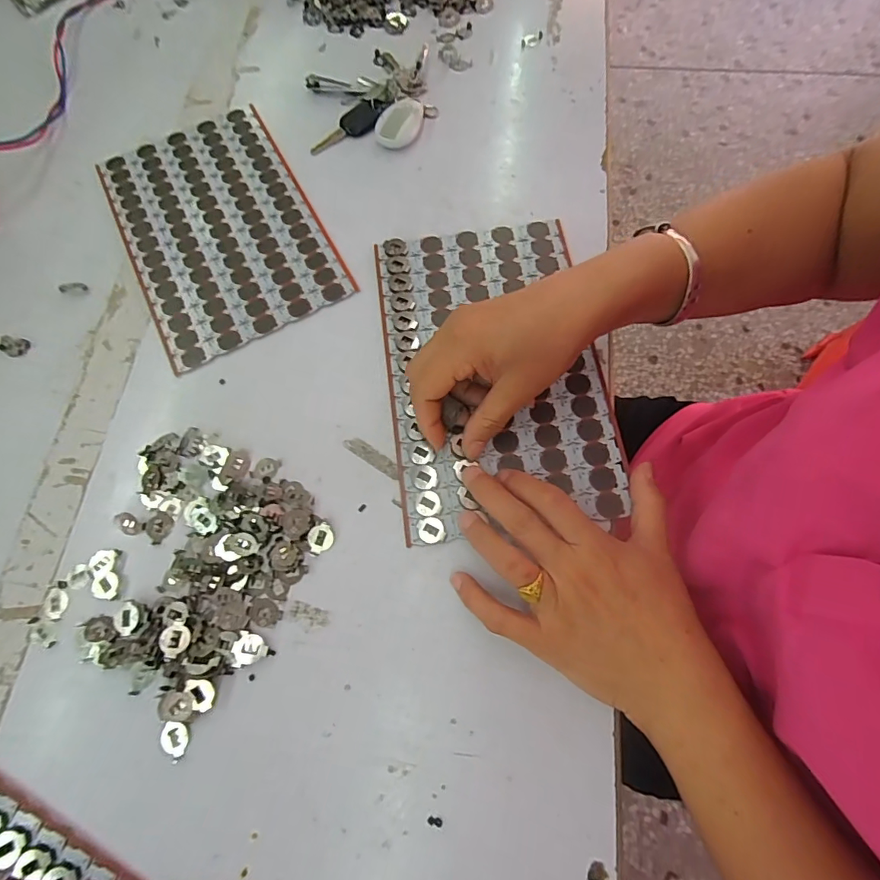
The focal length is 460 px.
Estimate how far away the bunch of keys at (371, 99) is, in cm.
44.0
